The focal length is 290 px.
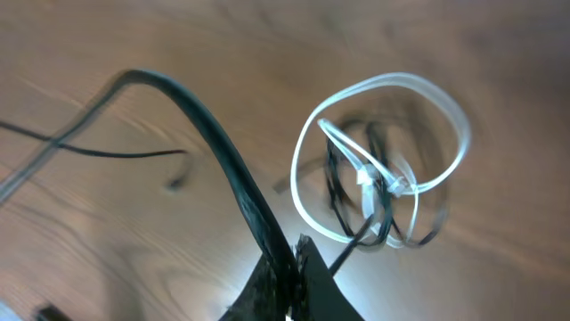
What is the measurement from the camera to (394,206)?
368mm

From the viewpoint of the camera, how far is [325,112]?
41.5cm

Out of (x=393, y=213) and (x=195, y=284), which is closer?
(x=393, y=213)

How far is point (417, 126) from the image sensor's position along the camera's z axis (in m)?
0.37

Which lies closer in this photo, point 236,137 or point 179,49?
point 236,137

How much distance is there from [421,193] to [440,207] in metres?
0.03

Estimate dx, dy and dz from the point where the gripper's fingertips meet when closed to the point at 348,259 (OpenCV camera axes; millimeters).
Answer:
(87, 97, 284)

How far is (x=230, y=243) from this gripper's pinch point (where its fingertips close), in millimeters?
369

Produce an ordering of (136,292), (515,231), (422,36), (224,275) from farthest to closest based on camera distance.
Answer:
(136,292) → (224,275) → (422,36) → (515,231)

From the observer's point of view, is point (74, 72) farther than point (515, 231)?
Yes

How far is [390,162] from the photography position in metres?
0.38

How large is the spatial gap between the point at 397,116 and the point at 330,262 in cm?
21.4

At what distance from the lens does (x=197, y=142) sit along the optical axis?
0.49m

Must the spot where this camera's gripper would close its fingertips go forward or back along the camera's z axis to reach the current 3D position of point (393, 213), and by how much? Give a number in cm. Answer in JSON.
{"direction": "forward", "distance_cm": 27.2}

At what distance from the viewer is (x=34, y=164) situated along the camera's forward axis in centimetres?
63.6

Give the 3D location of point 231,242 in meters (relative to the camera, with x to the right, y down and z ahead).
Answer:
(-0.078, 0.127, 0.442)

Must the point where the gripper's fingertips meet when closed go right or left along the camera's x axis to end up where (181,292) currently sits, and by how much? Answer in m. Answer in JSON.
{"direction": "left", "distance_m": 0.163}

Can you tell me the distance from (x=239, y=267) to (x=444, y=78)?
38.5 cm

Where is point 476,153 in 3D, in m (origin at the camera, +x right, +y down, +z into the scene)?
(0.232, -0.006, 0.344)

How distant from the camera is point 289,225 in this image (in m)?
0.41

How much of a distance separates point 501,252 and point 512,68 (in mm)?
216

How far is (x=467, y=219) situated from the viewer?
0.34 metres

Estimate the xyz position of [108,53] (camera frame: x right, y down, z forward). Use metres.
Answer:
(-0.362, -0.220, 0.595)

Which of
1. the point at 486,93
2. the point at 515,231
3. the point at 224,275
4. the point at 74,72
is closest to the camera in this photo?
the point at 515,231

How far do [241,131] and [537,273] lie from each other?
0.41 metres

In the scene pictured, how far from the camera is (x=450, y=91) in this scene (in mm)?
362

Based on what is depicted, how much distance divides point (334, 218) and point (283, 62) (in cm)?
24.6
